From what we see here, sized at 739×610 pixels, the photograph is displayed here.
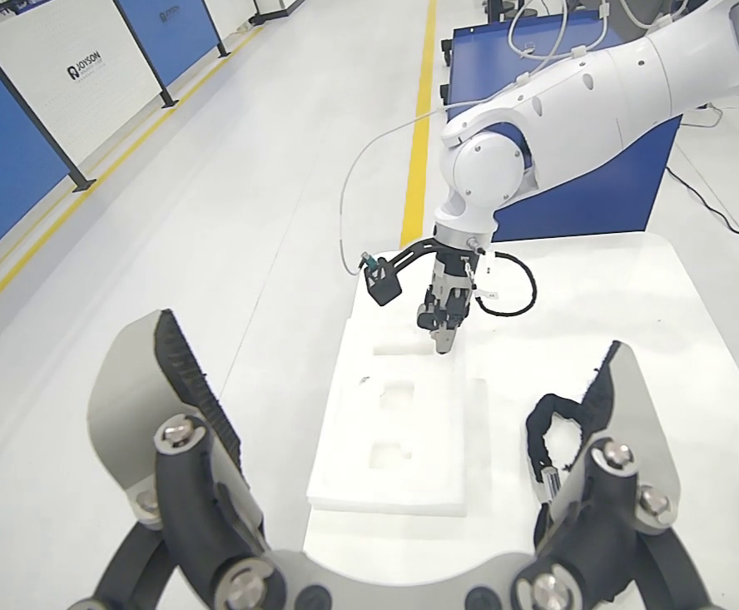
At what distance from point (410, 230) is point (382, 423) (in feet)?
4.63

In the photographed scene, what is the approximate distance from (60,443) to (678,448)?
1.88m

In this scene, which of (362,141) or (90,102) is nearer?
(362,141)

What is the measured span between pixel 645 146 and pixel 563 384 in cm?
47.2

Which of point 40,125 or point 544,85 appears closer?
point 544,85

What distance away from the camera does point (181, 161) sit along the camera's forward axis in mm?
2998

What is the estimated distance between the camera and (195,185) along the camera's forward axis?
2.69 m

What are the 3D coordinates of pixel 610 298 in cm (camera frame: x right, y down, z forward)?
(40.9, -1.3, 64.2)

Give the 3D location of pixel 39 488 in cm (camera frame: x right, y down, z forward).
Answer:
(-114.5, 63.0, 137.0)

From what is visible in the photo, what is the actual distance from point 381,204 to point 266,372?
103.8 cm

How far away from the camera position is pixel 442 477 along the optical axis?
47.1 centimetres

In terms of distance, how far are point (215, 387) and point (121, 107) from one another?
10.411 ft

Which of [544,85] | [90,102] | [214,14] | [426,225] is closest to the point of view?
[544,85]

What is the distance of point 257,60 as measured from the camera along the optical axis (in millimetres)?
4430

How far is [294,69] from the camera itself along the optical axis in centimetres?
389.3

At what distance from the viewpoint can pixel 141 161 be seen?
10.448ft

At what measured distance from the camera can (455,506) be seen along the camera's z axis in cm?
44.8

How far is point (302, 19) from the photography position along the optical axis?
522.3 centimetres

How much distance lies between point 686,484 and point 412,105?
284.5 cm

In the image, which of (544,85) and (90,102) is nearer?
(544,85)

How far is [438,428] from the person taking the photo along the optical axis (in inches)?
20.47

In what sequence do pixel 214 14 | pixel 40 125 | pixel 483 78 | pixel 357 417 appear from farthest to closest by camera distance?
pixel 214 14
pixel 40 125
pixel 483 78
pixel 357 417

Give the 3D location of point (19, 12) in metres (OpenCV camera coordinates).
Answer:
(-2.306, -1.923, 2.634)
